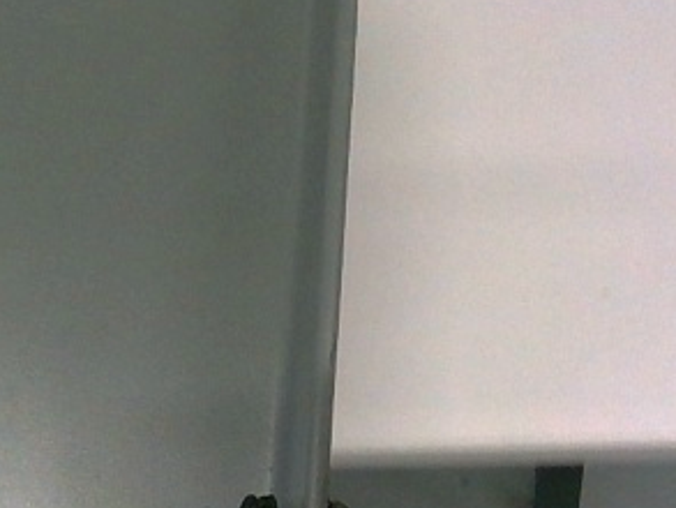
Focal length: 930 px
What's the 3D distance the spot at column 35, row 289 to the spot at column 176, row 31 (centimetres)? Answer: 4.3 cm
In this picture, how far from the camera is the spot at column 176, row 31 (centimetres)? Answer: 13.4 cm
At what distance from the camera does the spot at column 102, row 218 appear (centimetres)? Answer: 12.4 cm
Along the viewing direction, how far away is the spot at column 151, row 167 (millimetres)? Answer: 126 mm
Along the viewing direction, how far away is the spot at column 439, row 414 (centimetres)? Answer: 26.2 cm
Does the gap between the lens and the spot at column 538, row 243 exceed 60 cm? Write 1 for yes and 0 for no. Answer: 0
